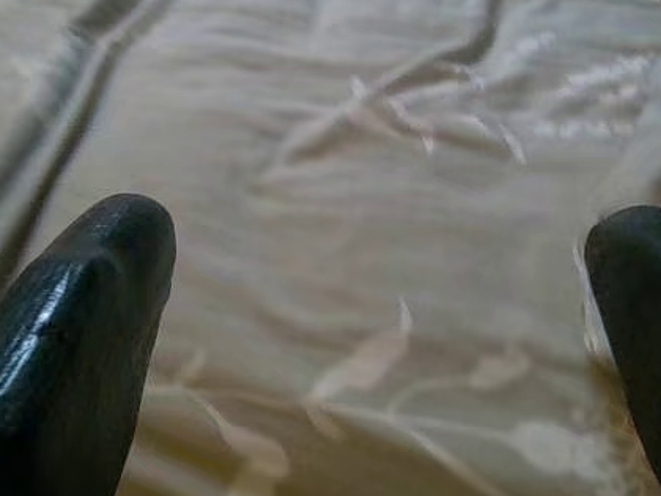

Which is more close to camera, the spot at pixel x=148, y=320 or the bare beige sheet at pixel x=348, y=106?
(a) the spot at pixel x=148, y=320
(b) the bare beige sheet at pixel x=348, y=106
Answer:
(a) the spot at pixel x=148, y=320
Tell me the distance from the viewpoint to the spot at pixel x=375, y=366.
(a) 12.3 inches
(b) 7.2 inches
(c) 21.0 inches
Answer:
(a) 12.3 inches
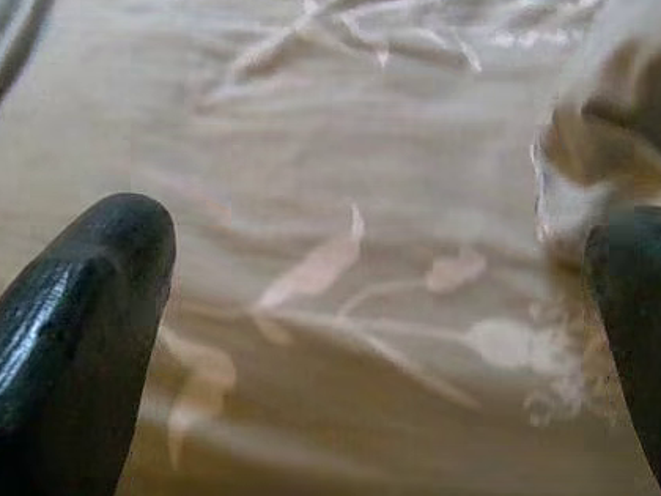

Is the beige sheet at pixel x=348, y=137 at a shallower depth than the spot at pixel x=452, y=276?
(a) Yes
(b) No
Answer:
(b) No
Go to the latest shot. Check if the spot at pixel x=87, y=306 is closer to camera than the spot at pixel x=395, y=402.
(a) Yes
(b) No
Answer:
(a) Yes
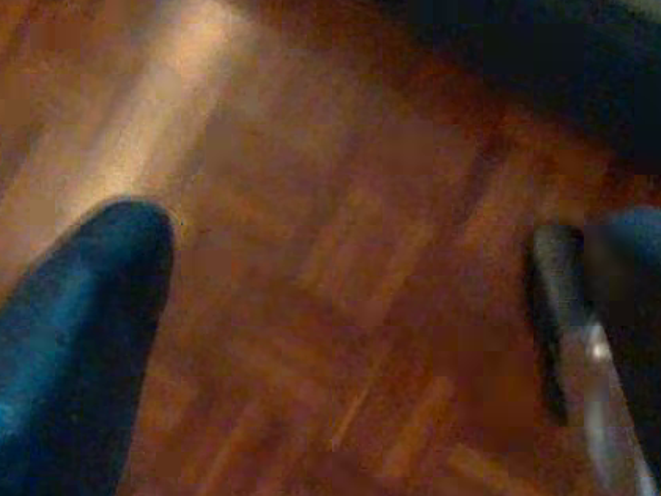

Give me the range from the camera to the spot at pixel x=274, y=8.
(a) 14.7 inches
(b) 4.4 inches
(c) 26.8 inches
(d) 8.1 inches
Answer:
(c) 26.8 inches
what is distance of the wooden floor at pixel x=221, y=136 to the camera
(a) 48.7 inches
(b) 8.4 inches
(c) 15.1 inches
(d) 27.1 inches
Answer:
(d) 27.1 inches
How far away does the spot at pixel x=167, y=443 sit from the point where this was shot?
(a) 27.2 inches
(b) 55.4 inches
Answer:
(a) 27.2 inches
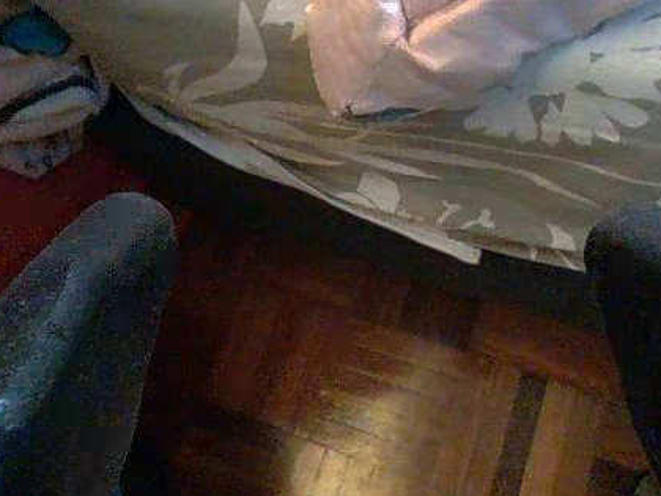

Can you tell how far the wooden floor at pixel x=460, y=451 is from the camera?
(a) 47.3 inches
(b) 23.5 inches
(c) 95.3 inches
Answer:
(b) 23.5 inches
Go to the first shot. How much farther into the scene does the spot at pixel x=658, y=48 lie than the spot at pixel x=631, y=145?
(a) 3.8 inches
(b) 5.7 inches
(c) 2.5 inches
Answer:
(b) 5.7 inches
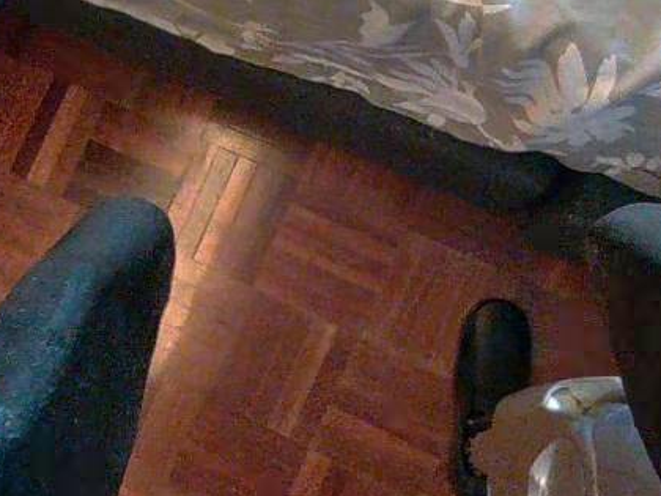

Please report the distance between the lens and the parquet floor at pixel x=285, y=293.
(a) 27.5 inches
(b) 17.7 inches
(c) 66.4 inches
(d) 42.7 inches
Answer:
(a) 27.5 inches
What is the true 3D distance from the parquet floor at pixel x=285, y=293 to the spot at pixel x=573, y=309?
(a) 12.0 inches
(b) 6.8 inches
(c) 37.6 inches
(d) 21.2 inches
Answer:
(a) 12.0 inches
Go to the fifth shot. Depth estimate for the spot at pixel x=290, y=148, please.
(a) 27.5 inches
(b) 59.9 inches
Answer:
(a) 27.5 inches
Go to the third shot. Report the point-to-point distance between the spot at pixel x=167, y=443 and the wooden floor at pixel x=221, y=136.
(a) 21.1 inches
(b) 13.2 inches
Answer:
(b) 13.2 inches
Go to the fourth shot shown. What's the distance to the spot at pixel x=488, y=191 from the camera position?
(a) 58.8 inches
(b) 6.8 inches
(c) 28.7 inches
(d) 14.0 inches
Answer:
(d) 14.0 inches
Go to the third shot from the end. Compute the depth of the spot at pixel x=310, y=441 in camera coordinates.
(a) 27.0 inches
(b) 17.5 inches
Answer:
(a) 27.0 inches
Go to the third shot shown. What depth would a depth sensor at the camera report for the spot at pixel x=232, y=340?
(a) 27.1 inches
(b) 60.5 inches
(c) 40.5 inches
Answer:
(a) 27.1 inches
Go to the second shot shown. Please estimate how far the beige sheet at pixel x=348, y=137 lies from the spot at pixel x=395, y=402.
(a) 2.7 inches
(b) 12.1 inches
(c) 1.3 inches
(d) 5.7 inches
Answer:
(d) 5.7 inches
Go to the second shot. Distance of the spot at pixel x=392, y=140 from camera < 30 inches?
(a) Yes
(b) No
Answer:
(a) Yes
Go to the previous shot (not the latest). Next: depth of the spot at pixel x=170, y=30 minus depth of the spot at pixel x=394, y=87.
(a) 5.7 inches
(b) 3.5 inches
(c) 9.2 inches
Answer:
(b) 3.5 inches
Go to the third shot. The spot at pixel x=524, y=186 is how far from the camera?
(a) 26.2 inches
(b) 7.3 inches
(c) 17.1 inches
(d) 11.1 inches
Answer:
(a) 26.2 inches
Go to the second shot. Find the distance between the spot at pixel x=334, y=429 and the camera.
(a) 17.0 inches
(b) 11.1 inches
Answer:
(b) 11.1 inches
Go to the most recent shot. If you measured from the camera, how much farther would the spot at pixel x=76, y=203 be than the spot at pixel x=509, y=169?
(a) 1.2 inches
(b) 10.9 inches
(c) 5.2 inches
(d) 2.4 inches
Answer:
(b) 10.9 inches
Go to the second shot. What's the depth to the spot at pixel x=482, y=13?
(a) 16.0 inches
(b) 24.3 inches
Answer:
(a) 16.0 inches
